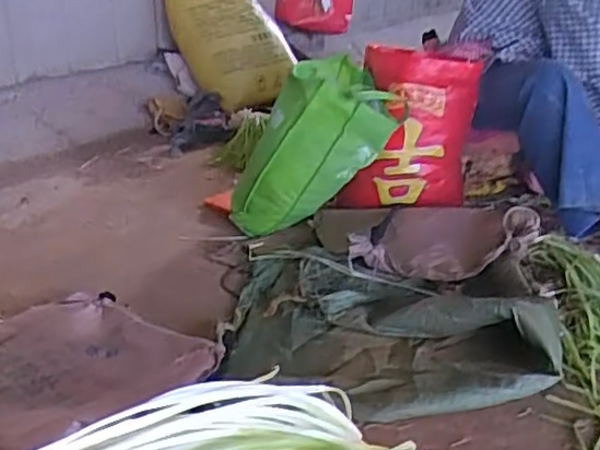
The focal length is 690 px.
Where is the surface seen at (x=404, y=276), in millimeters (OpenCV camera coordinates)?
(187, 93, 1231)

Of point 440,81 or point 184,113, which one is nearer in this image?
point 440,81

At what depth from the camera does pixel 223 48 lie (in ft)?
7.678

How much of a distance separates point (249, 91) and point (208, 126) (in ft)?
0.953

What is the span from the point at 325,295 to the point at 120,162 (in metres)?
1.007

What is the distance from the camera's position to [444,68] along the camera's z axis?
53.21 inches

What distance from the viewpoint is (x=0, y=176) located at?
1.880 meters

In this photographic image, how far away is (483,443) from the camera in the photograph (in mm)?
890

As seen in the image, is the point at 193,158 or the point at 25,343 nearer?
the point at 25,343

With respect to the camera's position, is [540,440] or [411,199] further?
[411,199]

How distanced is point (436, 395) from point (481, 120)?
2.637 feet

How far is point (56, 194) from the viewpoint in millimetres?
1693

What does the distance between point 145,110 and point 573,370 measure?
1.745 metres

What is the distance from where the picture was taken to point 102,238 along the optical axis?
146.4 cm

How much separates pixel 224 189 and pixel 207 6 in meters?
0.829

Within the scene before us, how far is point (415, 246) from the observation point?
4.275 feet

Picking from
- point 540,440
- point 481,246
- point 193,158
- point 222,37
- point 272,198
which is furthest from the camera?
point 222,37

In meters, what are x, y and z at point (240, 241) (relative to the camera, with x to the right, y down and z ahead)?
(-0.122, 0.035, 1.427)

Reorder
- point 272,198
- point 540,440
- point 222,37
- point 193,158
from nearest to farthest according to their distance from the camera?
point 540,440 → point 272,198 → point 193,158 → point 222,37

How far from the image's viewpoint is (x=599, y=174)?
124.9 centimetres

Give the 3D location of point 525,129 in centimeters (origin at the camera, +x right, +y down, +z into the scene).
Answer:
(44.7, -19.0, 138.2)

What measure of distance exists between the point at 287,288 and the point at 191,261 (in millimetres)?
252

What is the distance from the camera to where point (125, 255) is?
140.5 centimetres
